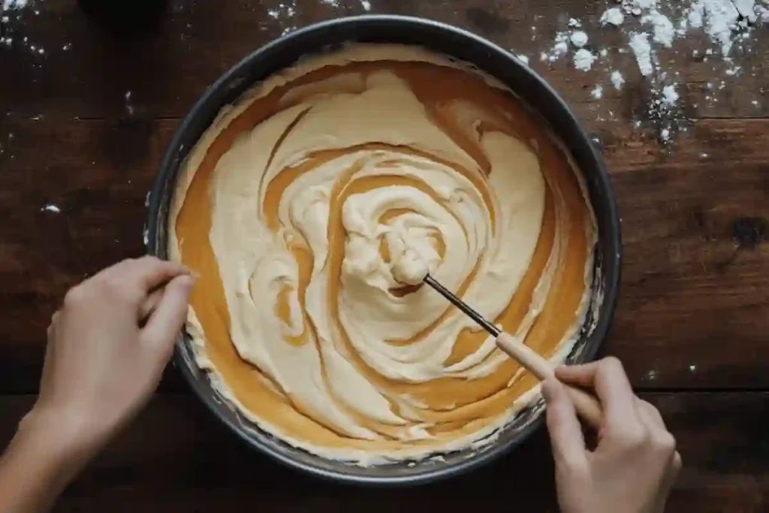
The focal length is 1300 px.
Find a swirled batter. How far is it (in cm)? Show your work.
Pixel: (360, 245)
Endpoints: (243, 414), (514, 97)
Span in the image = sqrt((514 - 243)**2 + (414 - 97)**2) = 417 px
True span ~ 23.5 cm
Distance from the camera = focal length * true span / span in the image = 1300 * 23.5 / 417 = 73.3 cm
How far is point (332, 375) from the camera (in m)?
0.730
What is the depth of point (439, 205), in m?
0.737
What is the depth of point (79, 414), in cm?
61.3
